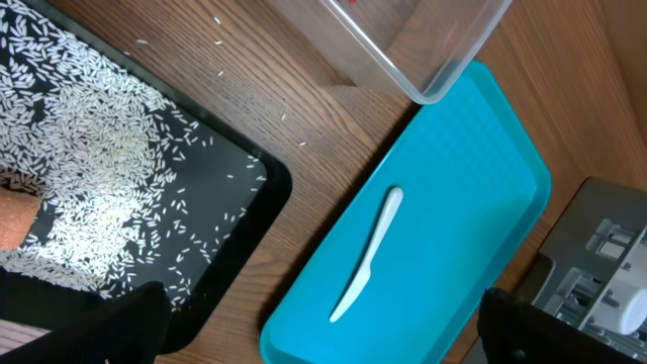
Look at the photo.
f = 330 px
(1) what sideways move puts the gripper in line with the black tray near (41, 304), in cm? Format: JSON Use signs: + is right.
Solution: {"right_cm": -20.3}
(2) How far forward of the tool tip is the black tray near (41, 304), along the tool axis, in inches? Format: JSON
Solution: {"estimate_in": 4.0}
